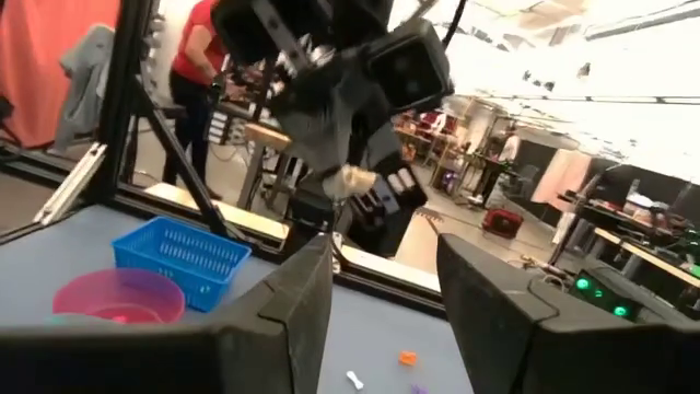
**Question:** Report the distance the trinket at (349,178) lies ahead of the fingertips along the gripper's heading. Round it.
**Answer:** approximately 7 cm

